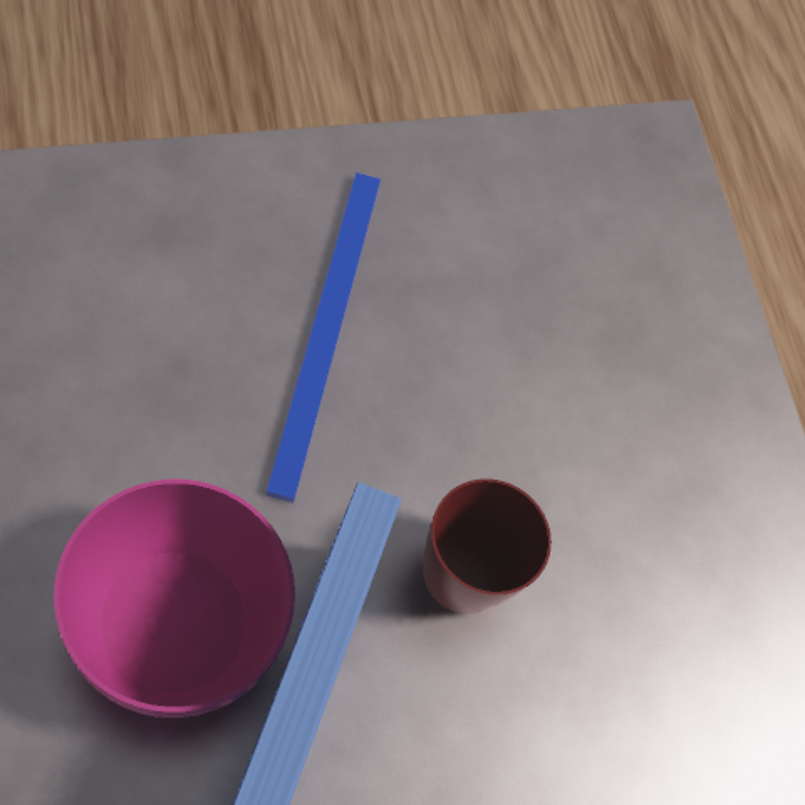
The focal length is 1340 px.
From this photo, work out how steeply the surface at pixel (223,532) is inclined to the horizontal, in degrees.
66
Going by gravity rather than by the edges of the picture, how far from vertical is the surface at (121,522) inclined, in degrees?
16
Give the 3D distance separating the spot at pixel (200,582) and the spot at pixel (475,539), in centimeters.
14
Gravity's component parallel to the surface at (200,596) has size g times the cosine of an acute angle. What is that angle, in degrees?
90
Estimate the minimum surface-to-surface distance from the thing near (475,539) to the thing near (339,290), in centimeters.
7
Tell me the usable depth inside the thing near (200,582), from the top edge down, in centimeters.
5
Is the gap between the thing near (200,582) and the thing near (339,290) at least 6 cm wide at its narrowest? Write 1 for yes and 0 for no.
0
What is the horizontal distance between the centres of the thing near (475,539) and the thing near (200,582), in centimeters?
15
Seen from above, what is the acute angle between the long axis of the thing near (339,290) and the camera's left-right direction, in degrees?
78
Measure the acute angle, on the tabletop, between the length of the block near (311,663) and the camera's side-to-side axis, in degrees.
71
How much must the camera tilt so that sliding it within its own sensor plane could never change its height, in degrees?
26
